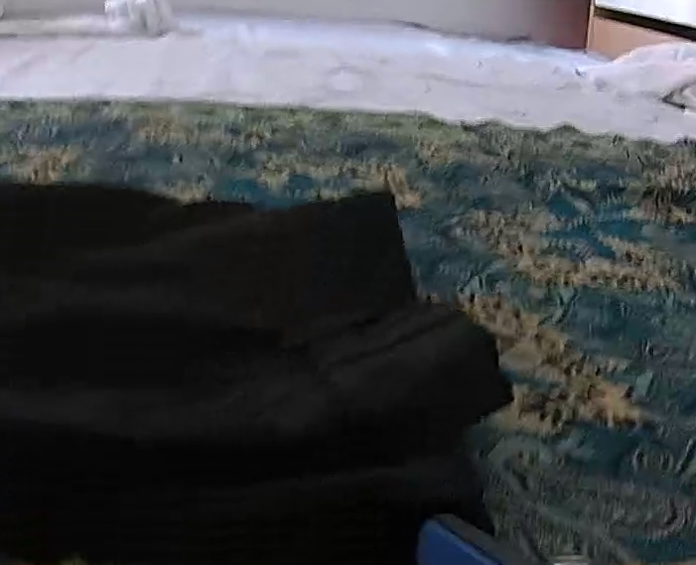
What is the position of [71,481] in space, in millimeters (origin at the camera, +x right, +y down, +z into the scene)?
(-64, 47, 161)

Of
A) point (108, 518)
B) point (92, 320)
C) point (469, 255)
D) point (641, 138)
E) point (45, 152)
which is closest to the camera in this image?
point (108, 518)

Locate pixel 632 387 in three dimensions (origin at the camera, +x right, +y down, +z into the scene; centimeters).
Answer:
(11.5, 3.9, 27.9)

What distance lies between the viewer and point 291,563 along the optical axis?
166 mm

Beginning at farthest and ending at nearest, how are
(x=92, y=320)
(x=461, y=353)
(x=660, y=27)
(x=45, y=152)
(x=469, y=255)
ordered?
(x=660, y=27), (x=45, y=152), (x=469, y=255), (x=92, y=320), (x=461, y=353)

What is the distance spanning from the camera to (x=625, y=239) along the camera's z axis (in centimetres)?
44.4

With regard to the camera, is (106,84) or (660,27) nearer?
(106,84)

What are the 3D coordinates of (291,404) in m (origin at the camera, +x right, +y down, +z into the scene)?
(-0.014, 0.031, 0.187)

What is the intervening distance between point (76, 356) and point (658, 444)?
0.200 metres

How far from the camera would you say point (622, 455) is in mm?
237

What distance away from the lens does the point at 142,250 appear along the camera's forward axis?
0.283m

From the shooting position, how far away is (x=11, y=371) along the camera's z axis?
20.7 cm

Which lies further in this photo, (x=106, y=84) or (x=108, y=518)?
(x=106, y=84)

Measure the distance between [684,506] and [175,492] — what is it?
0.157m

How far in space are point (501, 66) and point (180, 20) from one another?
2.344 ft

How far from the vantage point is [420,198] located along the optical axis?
1.556 ft

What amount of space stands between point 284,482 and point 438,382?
0.162 feet

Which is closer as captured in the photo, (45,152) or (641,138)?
(45,152)

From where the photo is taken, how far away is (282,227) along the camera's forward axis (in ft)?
0.947

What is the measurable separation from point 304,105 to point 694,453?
0.574m

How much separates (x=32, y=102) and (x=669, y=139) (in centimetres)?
67.9

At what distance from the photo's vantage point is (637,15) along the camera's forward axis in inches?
58.55

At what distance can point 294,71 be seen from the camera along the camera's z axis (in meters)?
0.946
